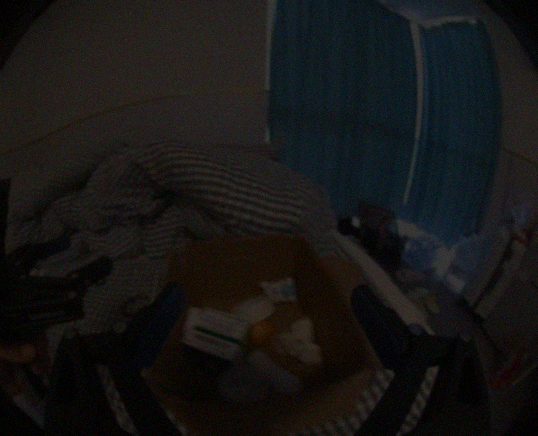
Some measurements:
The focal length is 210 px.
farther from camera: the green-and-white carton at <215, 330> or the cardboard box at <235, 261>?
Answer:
The cardboard box, I'd say.
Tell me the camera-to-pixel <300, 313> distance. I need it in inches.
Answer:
The camera is 15.7 in from pixel <300, 313>.
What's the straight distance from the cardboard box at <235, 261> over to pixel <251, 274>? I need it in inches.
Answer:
Straight line: 1.8 in.
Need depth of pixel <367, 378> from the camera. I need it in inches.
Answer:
Its depth is about 6.0 in.
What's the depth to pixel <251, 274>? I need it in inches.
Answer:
The camera is 16.6 in from pixel <251, 274>.
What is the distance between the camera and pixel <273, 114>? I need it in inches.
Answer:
Pixel <273, 114> sits about 52.1 in away.
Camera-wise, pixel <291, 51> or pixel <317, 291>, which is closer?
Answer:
The nearer one is pixel <317, 291>.
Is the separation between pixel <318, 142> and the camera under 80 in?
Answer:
yes
